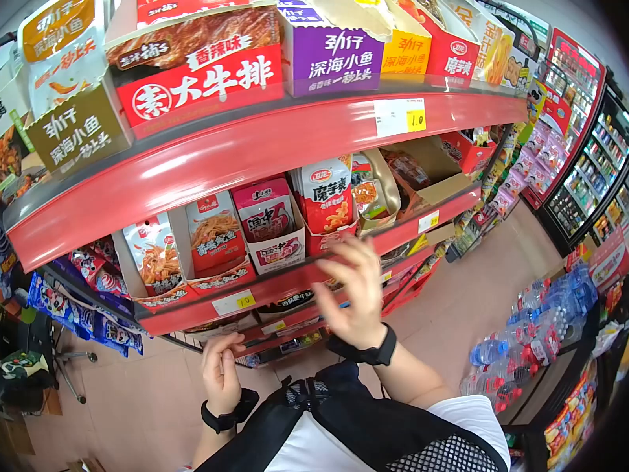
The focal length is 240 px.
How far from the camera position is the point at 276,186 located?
29.8 cm

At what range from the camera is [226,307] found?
1.077 ft

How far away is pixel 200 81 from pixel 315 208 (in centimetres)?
21.1

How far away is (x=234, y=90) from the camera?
4.67 inches

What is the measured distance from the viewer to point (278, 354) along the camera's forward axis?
3.746ft

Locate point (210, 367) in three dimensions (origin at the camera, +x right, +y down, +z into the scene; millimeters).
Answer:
(-128, 173, 259)

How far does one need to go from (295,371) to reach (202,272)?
1170mm

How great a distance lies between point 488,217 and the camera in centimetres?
122.1

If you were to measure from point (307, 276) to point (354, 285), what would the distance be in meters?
0.12

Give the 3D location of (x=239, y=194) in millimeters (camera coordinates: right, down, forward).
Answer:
(-91, -51, 285)

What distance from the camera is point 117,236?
0.25 metres

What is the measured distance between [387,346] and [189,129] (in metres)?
0.31

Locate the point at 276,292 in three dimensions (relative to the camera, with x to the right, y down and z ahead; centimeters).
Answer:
(-5.5, 8.4, 35.0)

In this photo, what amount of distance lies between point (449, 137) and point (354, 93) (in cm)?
32.7

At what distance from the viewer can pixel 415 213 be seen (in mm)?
394

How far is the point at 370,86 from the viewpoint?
15.1 centimetres

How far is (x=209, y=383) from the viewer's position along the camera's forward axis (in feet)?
0.83
